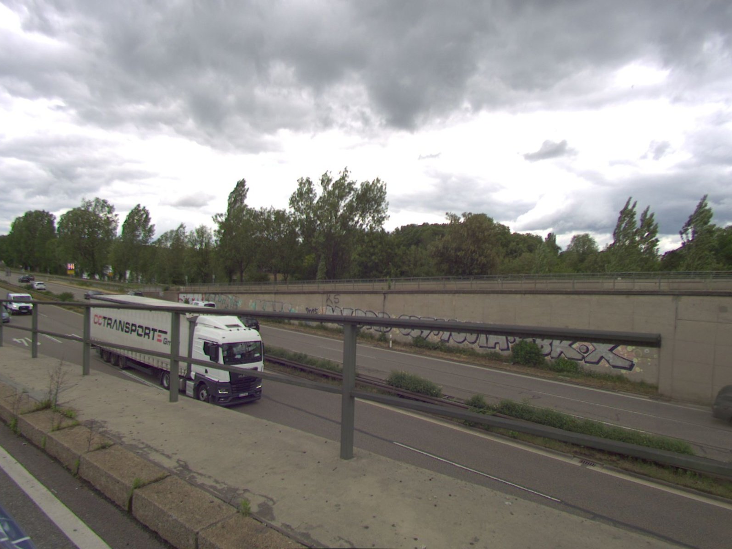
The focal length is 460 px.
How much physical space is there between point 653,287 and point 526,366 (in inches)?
439

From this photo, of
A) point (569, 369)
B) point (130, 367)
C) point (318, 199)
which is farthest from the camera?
point (318, 199)

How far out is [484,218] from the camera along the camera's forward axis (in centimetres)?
4802

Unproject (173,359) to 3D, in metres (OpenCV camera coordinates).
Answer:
(-9.65, 4.13, 22.49)

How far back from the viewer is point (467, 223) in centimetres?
4756

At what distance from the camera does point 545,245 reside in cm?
4443

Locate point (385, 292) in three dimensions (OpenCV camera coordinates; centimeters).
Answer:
(173, 156, 4193)

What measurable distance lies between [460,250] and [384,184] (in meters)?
23.1

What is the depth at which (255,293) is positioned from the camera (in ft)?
180

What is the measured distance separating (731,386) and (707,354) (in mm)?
1941

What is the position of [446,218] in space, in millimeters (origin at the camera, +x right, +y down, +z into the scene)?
(8428, -5770, 48526)

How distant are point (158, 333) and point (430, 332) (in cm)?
2255

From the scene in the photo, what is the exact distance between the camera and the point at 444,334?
1498 inches

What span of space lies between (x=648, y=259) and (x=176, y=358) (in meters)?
42.5

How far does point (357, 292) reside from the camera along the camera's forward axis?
4397 centimetres

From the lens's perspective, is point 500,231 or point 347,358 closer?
point 347,358

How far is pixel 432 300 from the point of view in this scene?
38.9 metres

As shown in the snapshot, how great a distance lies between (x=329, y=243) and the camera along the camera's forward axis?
64.7 meters

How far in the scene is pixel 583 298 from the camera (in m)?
31.5

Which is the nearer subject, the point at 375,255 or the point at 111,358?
the point at 111,358

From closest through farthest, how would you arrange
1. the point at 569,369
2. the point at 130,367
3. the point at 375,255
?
1. the point at 130,367
2. the point at 569,369
3. the point at 375,255

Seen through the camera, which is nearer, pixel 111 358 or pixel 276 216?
pixel 111 358

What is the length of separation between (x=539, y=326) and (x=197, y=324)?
2351 centimetres
